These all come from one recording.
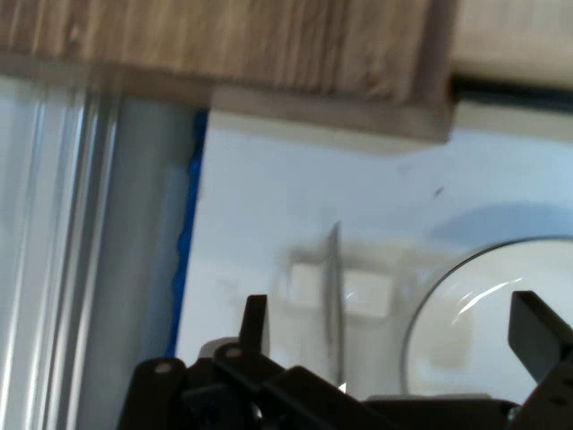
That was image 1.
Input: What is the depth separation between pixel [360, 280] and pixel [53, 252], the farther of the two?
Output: 11.3 centimetres
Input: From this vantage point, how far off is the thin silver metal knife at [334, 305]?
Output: 39.6 centimetres
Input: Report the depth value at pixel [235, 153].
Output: 43.4 centimetres
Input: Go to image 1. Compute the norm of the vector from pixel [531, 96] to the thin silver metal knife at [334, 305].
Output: 19.2 centimetres
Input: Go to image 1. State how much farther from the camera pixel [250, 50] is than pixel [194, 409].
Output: 14.0 centimetres
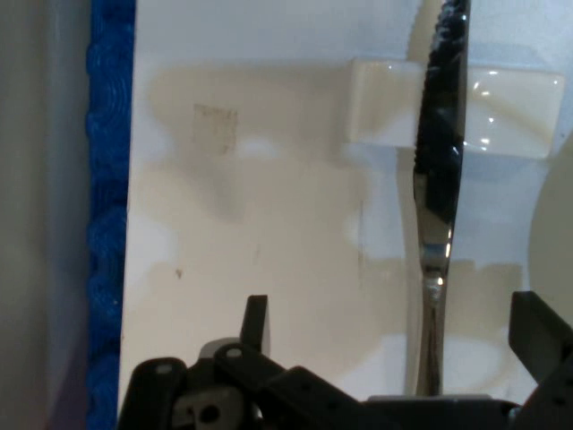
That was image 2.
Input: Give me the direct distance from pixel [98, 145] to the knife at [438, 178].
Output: 35.2 centimetres
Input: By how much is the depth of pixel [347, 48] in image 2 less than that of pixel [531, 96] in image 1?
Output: 13.0 centimetres
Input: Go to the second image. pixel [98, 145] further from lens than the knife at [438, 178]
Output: Yes
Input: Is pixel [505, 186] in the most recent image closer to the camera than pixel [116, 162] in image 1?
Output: Yes
